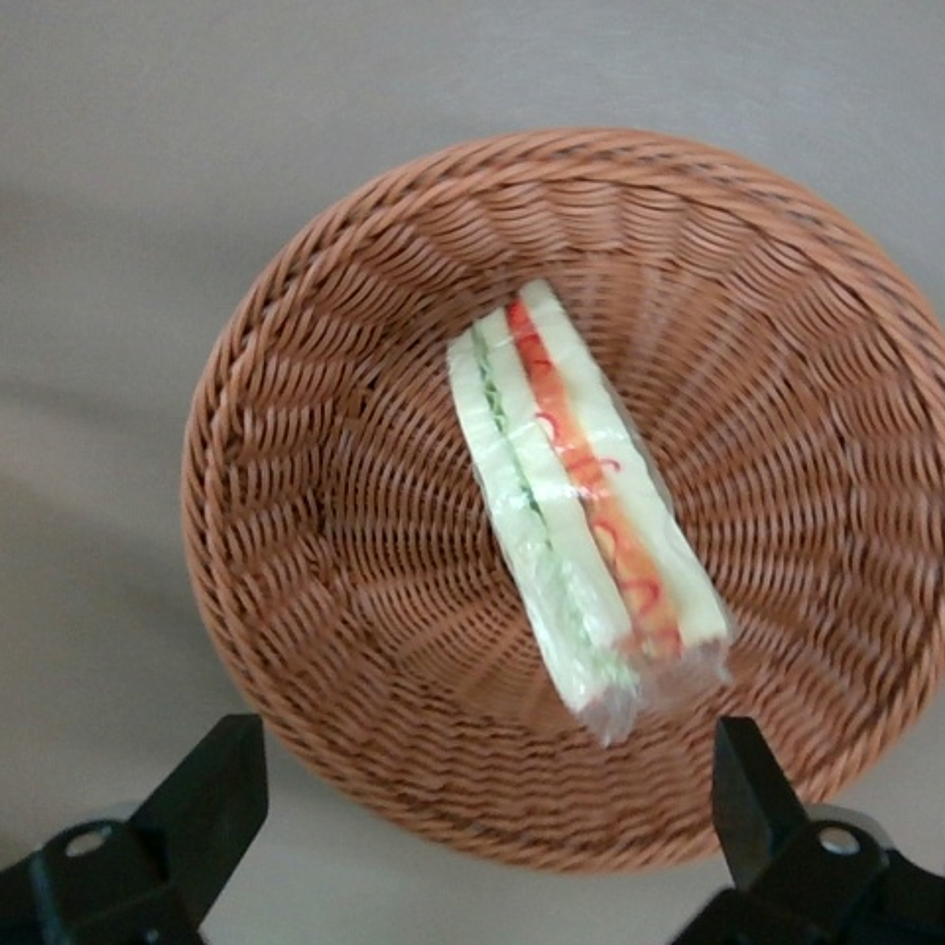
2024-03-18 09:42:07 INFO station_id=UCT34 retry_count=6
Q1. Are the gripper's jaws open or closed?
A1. The gripper's jaws are open, with a wide gap between them.

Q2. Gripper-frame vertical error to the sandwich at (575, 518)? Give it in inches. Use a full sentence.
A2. In the gripper's frame, the sandwich at (575, 518) sits relative to its pointing line, up or down, at 1.2 inches up.

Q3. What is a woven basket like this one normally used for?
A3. It is normally used for holding or serving things such as food.

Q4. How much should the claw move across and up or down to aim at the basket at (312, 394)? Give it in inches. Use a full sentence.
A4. You point straight at the basket at (312, 394) after moving 3.1 inches to the left and 2.5 inches up.

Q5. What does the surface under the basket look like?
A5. It is a plain, smooth grey surface.

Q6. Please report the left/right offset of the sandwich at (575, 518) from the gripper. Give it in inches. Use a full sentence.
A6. The left-right offset of the sandwich at (575, 518) with respect to the end effector is 0.8 inches to the right.

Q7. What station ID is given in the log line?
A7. The station ID in the log line is UCT34.

